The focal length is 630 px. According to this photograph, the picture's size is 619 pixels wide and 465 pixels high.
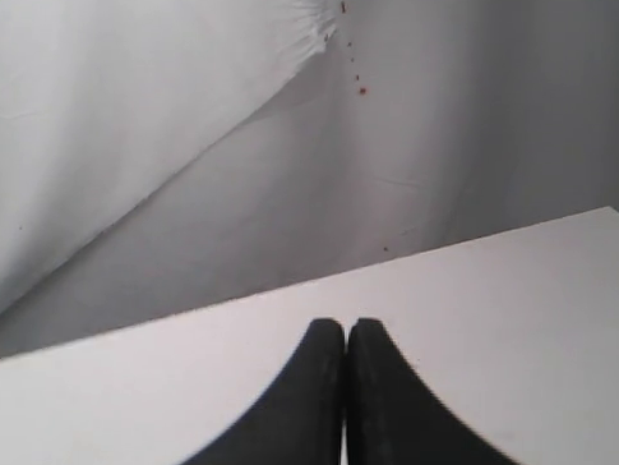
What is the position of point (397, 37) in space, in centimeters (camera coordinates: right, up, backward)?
(12.7, 28.1, -89.9)

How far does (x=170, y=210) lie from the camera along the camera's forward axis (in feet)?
3.103

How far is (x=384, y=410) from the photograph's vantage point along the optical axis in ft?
0.269

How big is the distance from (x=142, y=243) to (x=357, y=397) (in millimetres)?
902

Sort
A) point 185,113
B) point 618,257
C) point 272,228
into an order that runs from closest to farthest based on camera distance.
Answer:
point 618,257, point 185,113, point 272,228

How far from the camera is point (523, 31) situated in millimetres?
906

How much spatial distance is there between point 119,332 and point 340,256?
41.1cm

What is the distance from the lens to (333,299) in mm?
640

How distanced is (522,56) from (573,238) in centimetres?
38.9

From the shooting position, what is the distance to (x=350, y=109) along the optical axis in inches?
36.61

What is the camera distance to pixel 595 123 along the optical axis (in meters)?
0.962

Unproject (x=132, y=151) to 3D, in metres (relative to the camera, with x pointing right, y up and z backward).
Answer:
(-0.249, 0.114, -0.900)

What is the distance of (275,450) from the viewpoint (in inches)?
2.82

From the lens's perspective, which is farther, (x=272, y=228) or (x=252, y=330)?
(x=272, y=228)

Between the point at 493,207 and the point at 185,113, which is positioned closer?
the point at 185,113

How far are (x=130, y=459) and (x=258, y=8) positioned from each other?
596mm

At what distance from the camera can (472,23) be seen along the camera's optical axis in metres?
0.899

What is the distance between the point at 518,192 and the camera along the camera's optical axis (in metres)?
0.998

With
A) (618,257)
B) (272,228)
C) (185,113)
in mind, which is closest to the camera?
(618,257)

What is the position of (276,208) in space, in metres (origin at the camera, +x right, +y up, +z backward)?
(-0.051, 0.036, -0.969)

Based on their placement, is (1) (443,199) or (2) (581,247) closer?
(2) (581,247)

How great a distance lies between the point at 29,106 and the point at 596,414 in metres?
0.778

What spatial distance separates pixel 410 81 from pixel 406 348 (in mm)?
510
